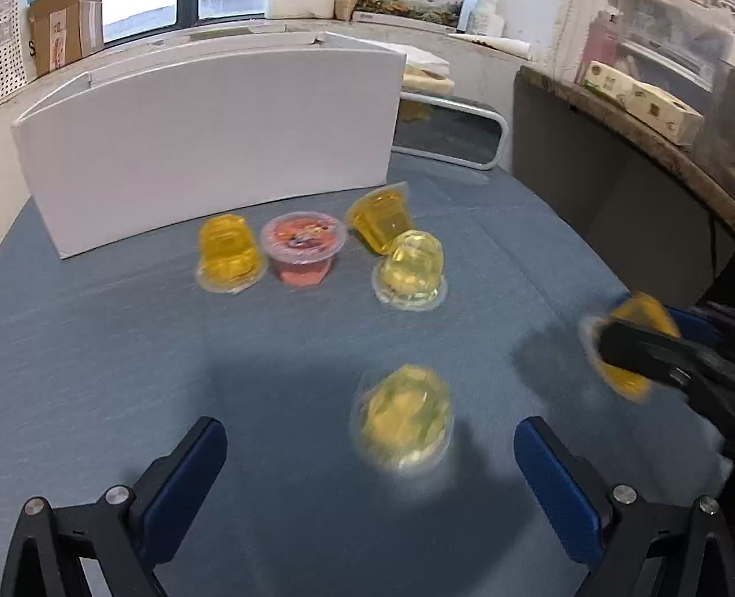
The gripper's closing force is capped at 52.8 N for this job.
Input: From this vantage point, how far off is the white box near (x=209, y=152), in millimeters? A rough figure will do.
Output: 207mm or so.
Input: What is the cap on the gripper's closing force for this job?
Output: The closing force is capped at 52.8 N.
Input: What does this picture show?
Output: A gripper's open jaws are over a blue-grey table with small yellow and pink jelly cups on it, while another gripper at the right holds a yellow one and a long white box stands at the back.
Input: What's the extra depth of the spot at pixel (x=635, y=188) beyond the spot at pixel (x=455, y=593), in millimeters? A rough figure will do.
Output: That's about 778mm.
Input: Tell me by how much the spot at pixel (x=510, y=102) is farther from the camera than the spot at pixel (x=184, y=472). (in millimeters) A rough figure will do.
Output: The spot at pixel (x=510, y=102) sits 546mm further back.
